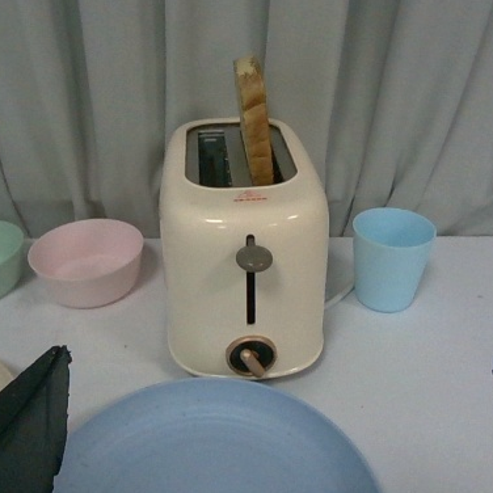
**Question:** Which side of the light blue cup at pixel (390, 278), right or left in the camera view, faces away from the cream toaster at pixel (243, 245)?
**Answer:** right

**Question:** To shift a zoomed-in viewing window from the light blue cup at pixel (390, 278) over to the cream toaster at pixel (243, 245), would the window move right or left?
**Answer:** left

